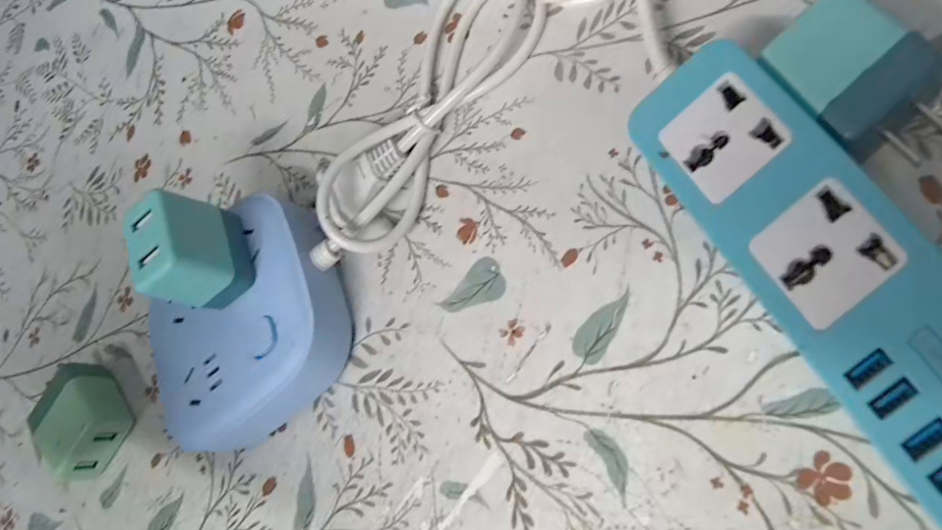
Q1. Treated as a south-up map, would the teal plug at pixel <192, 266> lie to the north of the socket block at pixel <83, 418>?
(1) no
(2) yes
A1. (1)

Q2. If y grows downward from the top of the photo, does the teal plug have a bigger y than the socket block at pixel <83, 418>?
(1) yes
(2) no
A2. (2)

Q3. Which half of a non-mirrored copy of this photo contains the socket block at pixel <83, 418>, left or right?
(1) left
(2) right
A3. (1)

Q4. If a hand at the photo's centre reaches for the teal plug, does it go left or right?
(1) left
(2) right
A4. (1)

